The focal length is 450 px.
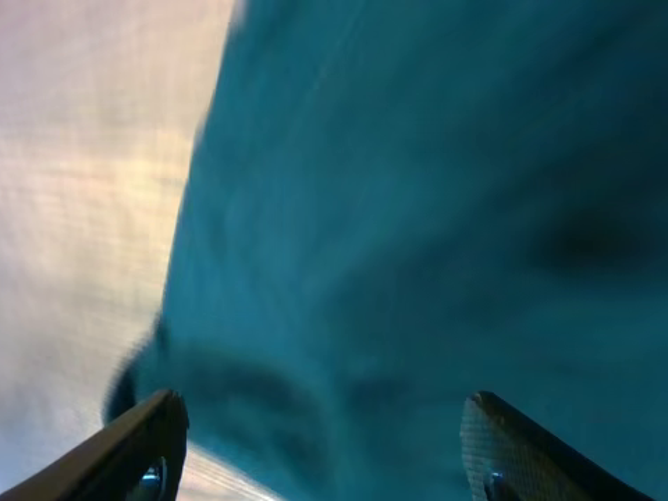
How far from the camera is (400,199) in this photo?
142 millimetres

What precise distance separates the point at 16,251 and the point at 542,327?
10.77 inches

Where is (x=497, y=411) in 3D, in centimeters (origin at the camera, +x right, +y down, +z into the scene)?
(2.9, 2.9, 8.1)

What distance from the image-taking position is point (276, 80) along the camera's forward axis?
0.152 metres

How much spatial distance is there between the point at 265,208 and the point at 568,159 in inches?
3.91

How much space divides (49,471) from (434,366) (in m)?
0.117

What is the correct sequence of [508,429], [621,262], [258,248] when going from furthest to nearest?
[258,248]
[621,262]
[508,429]

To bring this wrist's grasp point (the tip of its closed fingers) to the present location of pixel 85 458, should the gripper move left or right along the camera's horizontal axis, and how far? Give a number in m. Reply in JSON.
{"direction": "left", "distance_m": 0.032}

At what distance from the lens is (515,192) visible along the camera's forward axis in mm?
126

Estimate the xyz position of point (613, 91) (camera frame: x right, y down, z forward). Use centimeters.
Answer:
(6.8, -3.9, 11.1)

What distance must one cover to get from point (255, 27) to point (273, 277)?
0.088 meters

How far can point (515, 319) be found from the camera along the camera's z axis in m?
0.135

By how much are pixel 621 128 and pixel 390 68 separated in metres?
0.063

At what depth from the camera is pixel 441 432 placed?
0.156m

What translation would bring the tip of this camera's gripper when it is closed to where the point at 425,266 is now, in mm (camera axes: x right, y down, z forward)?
(31, -29, 49)

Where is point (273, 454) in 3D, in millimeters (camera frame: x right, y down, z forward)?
(-27, 89, 197)

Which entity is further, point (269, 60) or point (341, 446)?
point (341, 446)

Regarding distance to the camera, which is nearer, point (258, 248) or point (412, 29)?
point (412, 29)

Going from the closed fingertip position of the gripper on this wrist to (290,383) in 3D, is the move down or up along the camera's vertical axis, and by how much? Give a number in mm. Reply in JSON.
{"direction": "down", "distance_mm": 19}

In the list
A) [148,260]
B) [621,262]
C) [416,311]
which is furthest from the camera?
[148,260]

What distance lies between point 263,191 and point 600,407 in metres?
0.127

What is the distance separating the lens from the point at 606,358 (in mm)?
127

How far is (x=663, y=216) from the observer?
4.43 inches

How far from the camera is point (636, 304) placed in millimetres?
120

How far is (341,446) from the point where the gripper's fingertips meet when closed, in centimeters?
9.4

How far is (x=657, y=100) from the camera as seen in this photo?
0.107 m

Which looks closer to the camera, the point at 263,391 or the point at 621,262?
the point at 621,262
